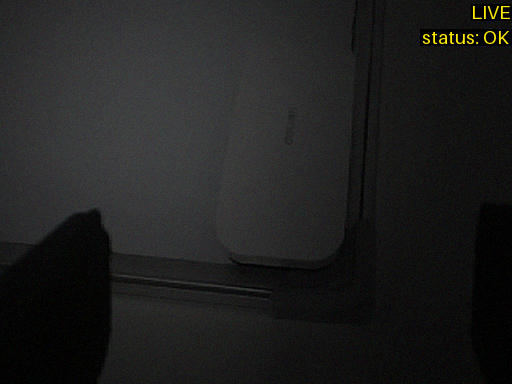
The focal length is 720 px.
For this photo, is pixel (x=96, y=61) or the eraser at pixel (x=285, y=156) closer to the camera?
In the depth comparison of pixel (x=96, y=61) and the eraser at pixel (x=285, y=156), the closer one is the eraser at pixel (x=285, y=156).
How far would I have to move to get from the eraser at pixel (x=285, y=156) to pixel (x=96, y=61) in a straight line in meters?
The eraser at pixel (x=285, y=156) and pixel (x=96, y=61) sit about 0.141 meters from each other.
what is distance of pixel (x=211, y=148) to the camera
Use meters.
Relative to the camera, pixel (x=211, y=148) sits at a depth of 0.383 meters.
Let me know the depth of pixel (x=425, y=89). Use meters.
In this image, the depth of pixel (x=425, y=89) is roughly 0.401 meters.
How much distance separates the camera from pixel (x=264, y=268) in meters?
Relative to the camera, pixel (x=264, y=268) sits at a depth of 0.342 meters.
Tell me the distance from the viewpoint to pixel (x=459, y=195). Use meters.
The distance between the lens and pixel (x=459, y=195) is 0.366 meters.
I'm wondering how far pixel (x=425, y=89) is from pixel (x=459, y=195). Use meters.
The distance separating pixel (x=459, y=195) and pixel (x=425, y=89) is roughly 0.070 meters.
